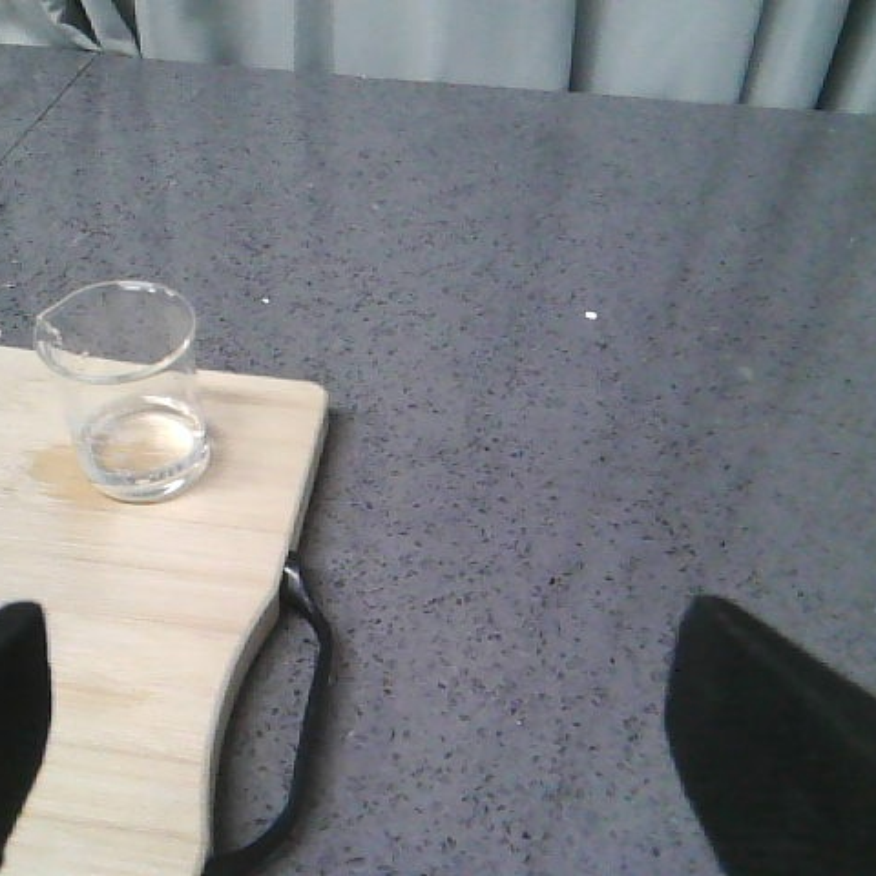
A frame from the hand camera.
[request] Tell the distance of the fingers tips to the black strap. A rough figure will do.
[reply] 17 centimetres, roughly.
